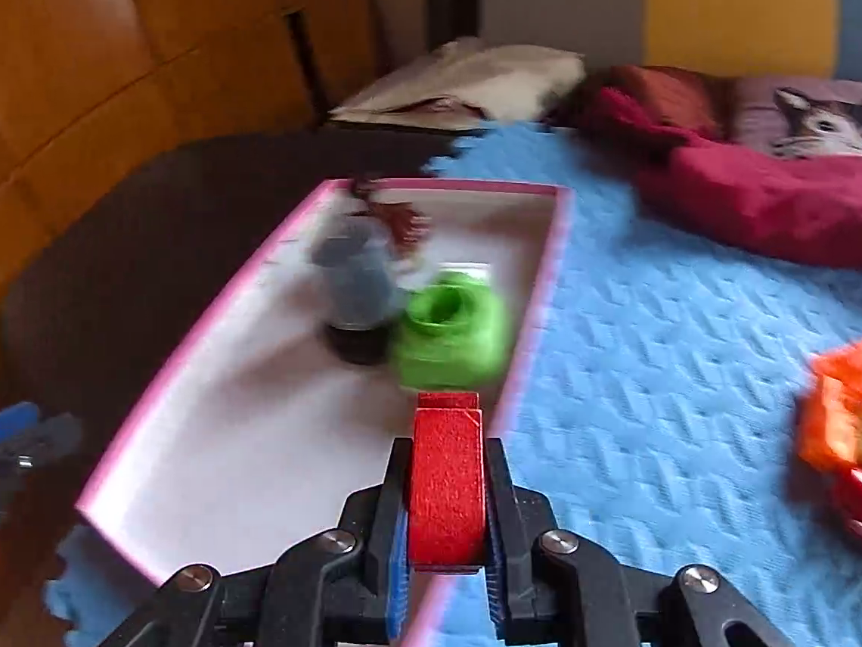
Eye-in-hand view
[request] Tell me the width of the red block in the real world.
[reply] 16 mm
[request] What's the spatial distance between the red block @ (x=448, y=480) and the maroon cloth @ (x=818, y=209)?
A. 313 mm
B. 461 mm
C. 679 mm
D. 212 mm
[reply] A. 313 mm
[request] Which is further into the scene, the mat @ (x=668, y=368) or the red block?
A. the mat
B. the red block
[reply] A. the mat
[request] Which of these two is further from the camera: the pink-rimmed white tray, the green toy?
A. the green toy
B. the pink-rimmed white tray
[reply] B. the pink-rimmed white tray
